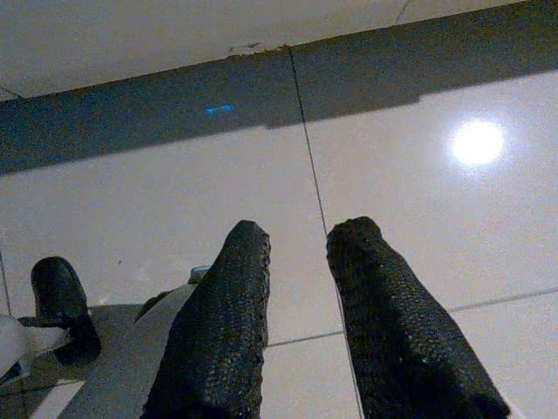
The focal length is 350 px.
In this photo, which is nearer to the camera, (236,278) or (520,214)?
(236,278)

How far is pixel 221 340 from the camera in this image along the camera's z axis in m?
0.061

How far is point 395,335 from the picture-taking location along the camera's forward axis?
61mm

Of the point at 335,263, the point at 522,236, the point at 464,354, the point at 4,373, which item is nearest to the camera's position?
the point at 464,354

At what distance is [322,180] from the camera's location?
0.611 meters

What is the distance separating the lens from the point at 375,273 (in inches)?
2.84

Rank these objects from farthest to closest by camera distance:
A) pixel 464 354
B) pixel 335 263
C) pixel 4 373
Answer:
pixel 4 373
pixel 335 263
pixel 464 354

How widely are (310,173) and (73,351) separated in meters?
0.483

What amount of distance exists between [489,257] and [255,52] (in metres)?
0.538

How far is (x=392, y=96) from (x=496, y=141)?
0.666 ft

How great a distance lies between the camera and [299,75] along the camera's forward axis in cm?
61.8

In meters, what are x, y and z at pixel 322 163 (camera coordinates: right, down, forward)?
(0.074, -0.072, 0.613)

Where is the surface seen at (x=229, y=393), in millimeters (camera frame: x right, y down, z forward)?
(-8, 30, 56)

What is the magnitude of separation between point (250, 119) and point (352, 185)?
0.213 metres

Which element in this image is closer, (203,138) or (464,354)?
(464,354)

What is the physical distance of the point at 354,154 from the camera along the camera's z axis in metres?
0.613

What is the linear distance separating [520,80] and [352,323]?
0.727 m

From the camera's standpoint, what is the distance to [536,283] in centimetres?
60.0

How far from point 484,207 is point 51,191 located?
76.2cm

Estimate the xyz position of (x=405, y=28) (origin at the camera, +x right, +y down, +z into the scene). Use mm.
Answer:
(225, -316, 625)

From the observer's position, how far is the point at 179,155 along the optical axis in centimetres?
61.5

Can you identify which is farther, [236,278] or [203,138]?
[203,138]

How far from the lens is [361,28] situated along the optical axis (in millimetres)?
573
